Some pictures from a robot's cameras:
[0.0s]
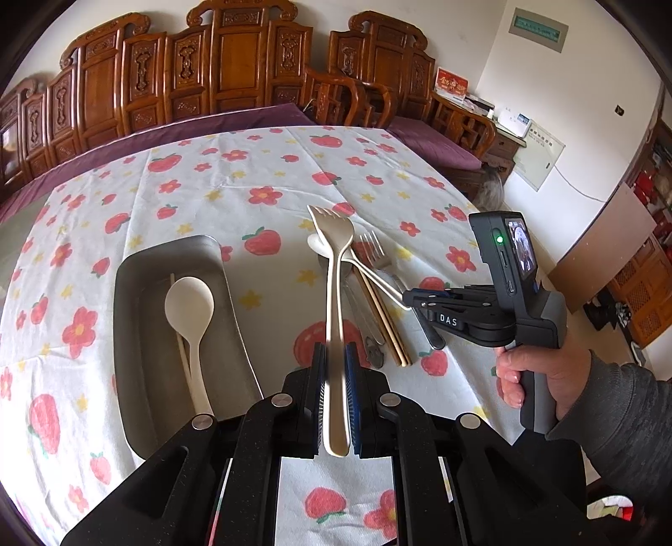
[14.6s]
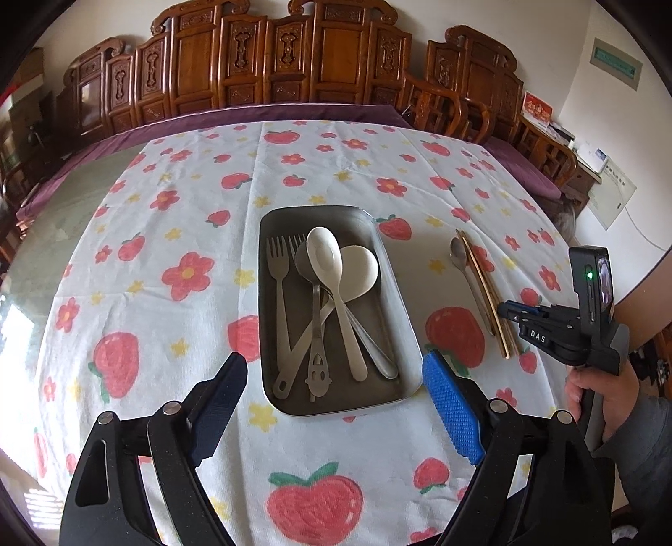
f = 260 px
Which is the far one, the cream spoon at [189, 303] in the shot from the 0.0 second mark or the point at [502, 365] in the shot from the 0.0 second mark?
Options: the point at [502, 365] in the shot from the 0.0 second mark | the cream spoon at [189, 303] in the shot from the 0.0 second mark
the cream spoon at [189, 303] in the shot from the 0.0 second mark
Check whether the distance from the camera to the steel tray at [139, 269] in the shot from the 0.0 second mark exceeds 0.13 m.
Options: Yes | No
Yes
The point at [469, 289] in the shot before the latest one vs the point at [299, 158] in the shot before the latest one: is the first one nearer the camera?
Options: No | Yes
Yes
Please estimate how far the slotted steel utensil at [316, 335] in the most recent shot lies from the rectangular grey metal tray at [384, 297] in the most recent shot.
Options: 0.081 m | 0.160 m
0.081 m
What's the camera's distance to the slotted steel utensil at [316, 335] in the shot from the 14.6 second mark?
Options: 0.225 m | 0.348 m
0.225 m
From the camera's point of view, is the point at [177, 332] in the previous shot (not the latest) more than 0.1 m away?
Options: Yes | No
Yes
